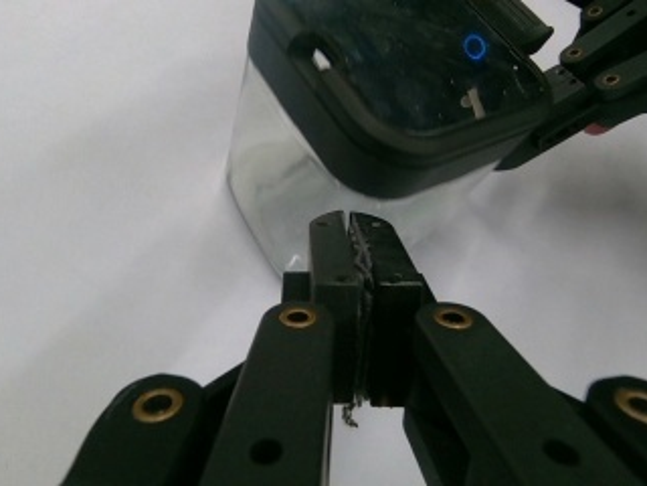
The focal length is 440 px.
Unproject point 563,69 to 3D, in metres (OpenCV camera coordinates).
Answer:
(0.090, -0.065, 0.169)

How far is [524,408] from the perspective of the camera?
0.056 metres

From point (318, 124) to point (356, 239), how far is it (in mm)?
33

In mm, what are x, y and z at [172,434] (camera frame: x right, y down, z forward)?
(-19, 24, 53)

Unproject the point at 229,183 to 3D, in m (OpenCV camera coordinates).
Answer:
(-0.040, -0.025, 0.183)

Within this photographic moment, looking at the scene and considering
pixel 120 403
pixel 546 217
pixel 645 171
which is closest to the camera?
pixel 120 403

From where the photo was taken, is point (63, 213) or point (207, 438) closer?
point (207, 438)

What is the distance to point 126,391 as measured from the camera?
0.060 metres

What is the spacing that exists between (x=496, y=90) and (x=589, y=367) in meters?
0.134

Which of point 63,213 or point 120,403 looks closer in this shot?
point 120,403

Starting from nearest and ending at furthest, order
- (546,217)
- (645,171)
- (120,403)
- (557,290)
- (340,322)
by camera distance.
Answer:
(120,403) < (340,322) < (557,290) < (546,217) < (645,171)

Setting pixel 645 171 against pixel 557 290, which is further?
pixel 645 171

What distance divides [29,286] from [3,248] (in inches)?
0.70

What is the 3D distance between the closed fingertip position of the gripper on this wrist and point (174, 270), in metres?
0.076

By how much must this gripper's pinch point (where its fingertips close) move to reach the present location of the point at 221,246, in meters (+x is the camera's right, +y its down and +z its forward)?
(-0.045, -0.001, 0.058)

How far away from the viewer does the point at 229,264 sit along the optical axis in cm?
16.7

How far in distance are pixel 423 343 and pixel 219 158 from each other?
0.145 m

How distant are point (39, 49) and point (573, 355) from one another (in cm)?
27.2

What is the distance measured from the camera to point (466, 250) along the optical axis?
206 millimetres

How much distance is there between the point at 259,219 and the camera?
6.50 inches

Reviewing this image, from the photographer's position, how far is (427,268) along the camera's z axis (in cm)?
19.4

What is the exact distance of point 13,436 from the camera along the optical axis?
12.0 centimetres

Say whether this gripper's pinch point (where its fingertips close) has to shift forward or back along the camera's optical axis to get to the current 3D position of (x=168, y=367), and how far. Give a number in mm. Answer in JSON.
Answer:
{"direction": "forward", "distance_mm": 30}

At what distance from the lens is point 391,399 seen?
0.272ft

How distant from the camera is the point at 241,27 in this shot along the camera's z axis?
24.0 cm

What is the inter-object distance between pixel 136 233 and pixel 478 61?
12.9cm

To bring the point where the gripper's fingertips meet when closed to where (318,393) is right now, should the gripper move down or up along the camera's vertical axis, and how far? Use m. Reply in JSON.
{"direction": "down", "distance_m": 0.018}
